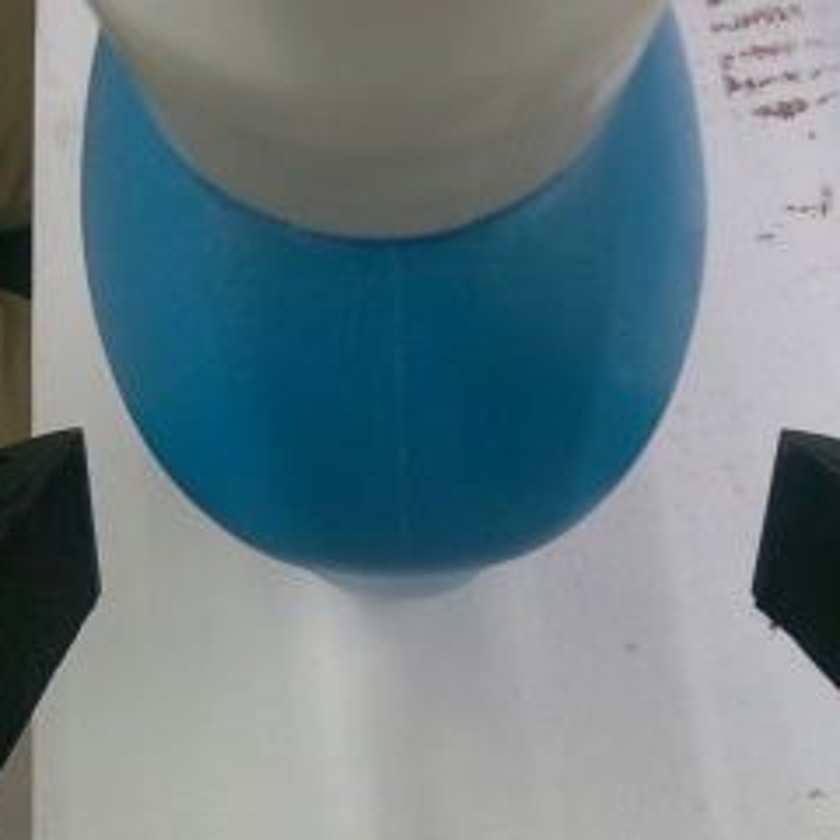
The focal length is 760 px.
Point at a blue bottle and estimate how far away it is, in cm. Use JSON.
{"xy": [400, 351], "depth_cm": 4.9}
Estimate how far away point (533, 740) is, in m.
0.201
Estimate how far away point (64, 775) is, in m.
0.206
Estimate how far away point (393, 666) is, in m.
0.207
